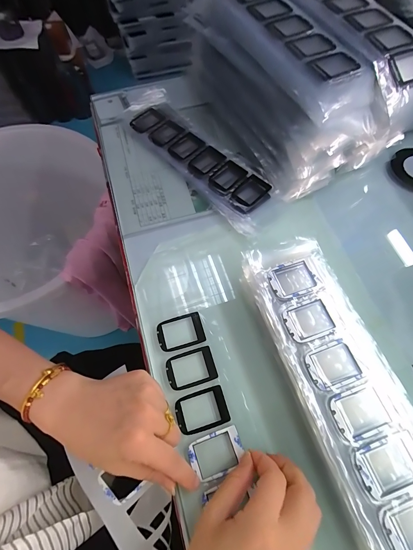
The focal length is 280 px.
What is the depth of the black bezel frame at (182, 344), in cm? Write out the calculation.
Edge pixels: (157, 339), (202, 326)
Actual size ~ 5.2 cm
Size in pixels = sqrt((202 - 157)**2 + (339 - 326)**2) = 47 px
Depth = focal length * actual size / size in pixels = 280 * 5.2 / 47 = 31.0 cm
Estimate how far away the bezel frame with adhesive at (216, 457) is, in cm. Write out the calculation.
Edge pixels: (191, 466), (241, 443)
Actual size ~ 5.2 cm
Size in pixels = sqrt((241 - 191)**2 + (466 - 443)**2) = 55 px
Depth = focal length * actual size / size in pixels = 280 * 5.2 / 55 = 26.5 cm
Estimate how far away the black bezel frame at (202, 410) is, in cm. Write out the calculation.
Edge pixels: (176, 420), (226, 403)
Actual size ~ 5.3 cm
Size in pixels = sqrt((226 - 176)**2 + (420 - 403)**2) = 53 px
Depth = focal length * actual size / size in pixels = 280 * 5.3 / 53 = 28.0 cm
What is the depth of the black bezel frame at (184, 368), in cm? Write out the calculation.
Edge pixels: (166, 376), (213, 361)
Actual size ~ 5.2 cm
Size in pixels = sqrt((213 - 166)**2 + (376 - 361)**2) = 49 px
Depth = focal length * actual size / size in pixels = 280 * 5.2 / 49 = 29.7 cm
